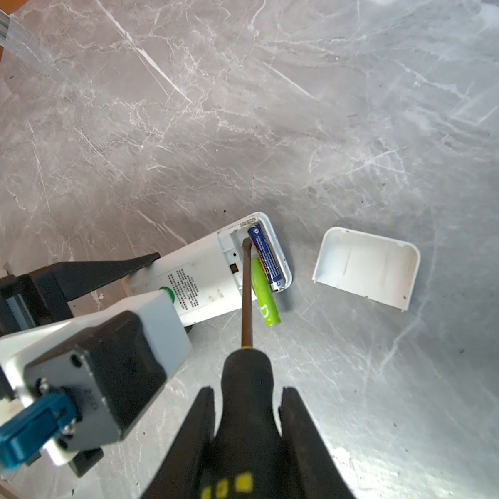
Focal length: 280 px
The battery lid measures 36 mm across.
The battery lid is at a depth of 172 mm.
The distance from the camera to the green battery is 185 mm.
